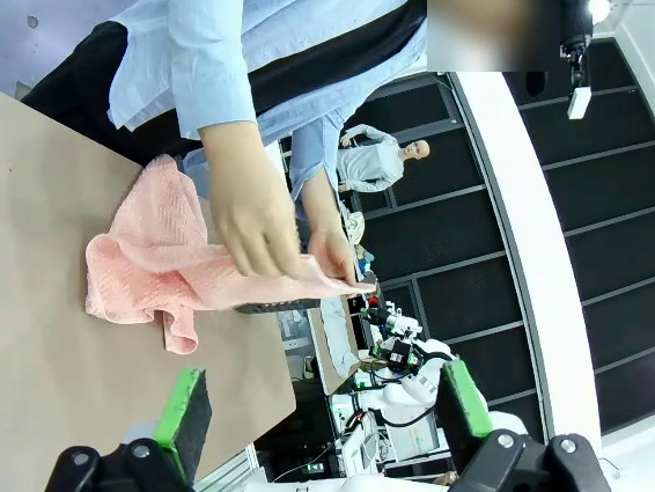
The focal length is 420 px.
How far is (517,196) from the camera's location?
14.658 feet

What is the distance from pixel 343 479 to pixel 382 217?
13.862ft

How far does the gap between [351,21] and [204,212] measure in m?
0.575

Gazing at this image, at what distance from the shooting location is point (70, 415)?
425 mm

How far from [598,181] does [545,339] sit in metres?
1.962

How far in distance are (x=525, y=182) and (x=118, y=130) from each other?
4668 millimetres

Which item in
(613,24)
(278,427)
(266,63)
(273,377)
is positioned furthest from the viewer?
(613,24)

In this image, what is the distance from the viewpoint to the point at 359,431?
237.5cm

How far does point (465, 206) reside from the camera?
15.840 ft

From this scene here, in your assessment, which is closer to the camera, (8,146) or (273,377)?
(8,146)

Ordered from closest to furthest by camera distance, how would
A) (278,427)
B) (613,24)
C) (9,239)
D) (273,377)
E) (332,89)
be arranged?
(9,239), (332,89), (273,377), (278,427), (613,24)

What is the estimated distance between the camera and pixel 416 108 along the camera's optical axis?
504.2cm

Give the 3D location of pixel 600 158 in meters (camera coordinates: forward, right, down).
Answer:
(4.198, 3.245, -1.070)

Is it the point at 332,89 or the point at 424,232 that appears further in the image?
the point at 424,232

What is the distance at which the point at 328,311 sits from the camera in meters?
2.475

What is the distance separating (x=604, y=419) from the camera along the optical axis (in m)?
3.822

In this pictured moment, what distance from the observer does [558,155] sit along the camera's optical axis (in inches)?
171.10

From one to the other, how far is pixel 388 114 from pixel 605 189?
285.7cm

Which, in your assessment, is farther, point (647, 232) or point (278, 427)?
point (647, 232)

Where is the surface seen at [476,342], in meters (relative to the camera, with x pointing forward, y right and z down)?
(4.614, 1.742, 1.115)

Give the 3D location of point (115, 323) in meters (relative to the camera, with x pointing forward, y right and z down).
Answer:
(0.570, -0.320, 0.115)

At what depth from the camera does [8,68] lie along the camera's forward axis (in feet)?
4.250

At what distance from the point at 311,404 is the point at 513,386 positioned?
3.336 m
